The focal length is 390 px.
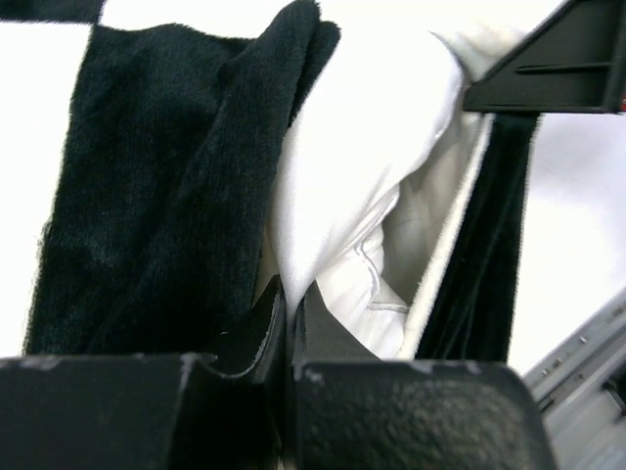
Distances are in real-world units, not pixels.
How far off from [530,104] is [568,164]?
9.26 inches

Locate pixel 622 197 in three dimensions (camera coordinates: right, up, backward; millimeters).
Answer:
(337, 45, -409)

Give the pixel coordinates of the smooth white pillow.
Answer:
(362, 147)

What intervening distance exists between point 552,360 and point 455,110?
0.268 m

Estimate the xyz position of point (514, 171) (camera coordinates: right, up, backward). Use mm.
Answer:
(125, 41, -234)

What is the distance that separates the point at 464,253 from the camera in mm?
233

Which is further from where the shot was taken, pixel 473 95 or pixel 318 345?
pixel 473 95

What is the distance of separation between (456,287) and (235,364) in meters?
0.186

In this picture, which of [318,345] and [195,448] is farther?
[318,345]

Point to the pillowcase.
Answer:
[146, 196]

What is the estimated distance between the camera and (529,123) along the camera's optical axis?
23.1cm

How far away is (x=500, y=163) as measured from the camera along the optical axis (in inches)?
9.39

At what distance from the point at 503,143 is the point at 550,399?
26.4cm

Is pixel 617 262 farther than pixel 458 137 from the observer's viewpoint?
Yes

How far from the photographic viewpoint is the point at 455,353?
22.2cm

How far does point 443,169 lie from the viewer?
24.3 cm

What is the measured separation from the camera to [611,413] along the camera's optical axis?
366 mm

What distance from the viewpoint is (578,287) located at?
38.3cm

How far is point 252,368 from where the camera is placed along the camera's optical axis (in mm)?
67
